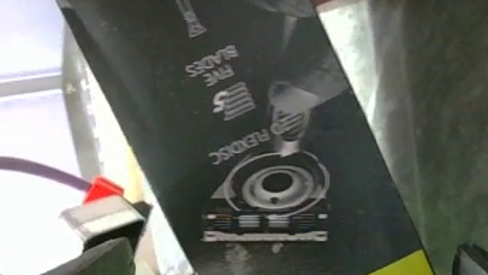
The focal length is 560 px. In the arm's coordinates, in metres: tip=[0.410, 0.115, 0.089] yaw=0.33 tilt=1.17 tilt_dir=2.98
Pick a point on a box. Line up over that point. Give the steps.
Box: pixel (270, 176)
Spot straight below the gripper: (287, 256)
Offset right in the image ≈ 0.002 m
Offset up in the image ≈ 0.026 m
Image right, in the arm's axes = (cos(yaw), sin(yaw)) = (cos(0.33), sin(0.33)) = (0.946, 0.324)
Image up, in the arm's axes = (-sin(yaw), cos(yaw)) = (-0.324, 0.946)
Move = offset right · image right + offset up · image up = 0.002 · (0.946, 0.324) + 0.026 · (-0.324, 0.946) = (-0.007, 0.025) m
New position = tip + move = (0.410, 0.115) + (-0.007, 0.025) = (0.403, 0.140) m
Distance to move = √((-0.007)² + 0.025²) = 0.026 m
Lined up to begin with (within 0.02 m)? 0.026 ≥ 0.02, so no
